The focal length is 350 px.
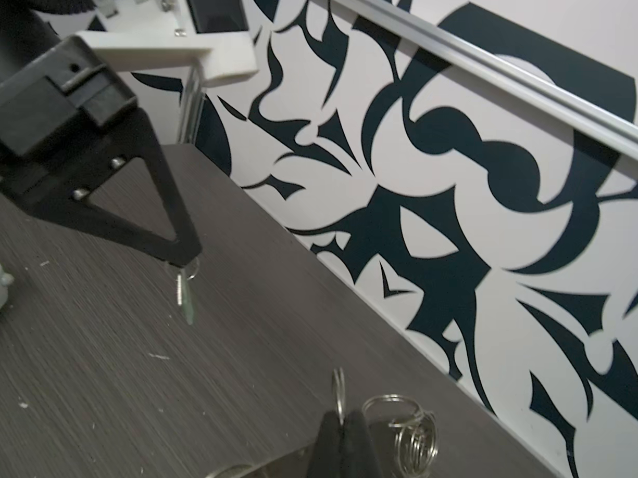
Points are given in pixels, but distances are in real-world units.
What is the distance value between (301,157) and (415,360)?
414 mm

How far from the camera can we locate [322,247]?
716 millimetres

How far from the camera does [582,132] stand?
425 millimetres

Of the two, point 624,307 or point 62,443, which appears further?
point 624,307

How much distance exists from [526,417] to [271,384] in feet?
1.360

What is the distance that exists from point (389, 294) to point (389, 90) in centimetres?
33.8

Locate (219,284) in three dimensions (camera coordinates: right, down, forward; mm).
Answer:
(-147, 63, 539)

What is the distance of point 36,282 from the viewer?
0.438m

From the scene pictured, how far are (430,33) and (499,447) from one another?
0.572m

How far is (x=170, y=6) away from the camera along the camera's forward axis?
0.590 feet

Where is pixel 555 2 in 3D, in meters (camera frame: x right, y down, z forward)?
(0.297, -0.278, 0.410)

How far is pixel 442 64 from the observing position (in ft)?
1.670

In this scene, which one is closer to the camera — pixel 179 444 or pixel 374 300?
pixel 179 444

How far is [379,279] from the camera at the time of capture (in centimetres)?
65.4

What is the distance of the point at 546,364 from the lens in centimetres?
51.2

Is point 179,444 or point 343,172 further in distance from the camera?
point 343,172

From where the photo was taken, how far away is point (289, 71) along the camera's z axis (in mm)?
675

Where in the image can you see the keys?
(186, 294)
